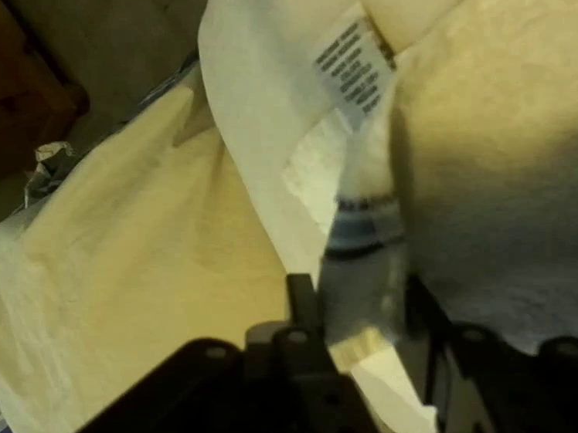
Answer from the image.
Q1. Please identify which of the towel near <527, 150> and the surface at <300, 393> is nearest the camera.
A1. The surface at <300, 393>

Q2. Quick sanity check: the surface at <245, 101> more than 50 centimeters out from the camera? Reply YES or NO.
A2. NO

